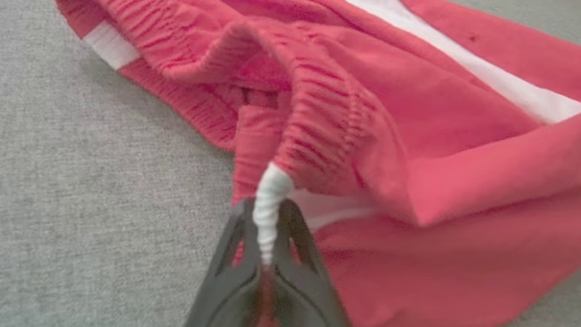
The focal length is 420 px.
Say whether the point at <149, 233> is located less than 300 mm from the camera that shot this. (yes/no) yes
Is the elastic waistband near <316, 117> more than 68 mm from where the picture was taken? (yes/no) yes
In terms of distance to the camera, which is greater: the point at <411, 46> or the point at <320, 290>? That would be the point at <411, 46>.
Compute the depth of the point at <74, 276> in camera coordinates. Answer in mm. Maybe 109 mm.
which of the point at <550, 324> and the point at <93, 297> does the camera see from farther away The point at <550, 324>, I'd say.
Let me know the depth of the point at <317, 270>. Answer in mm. Somewhere near 81 mm.
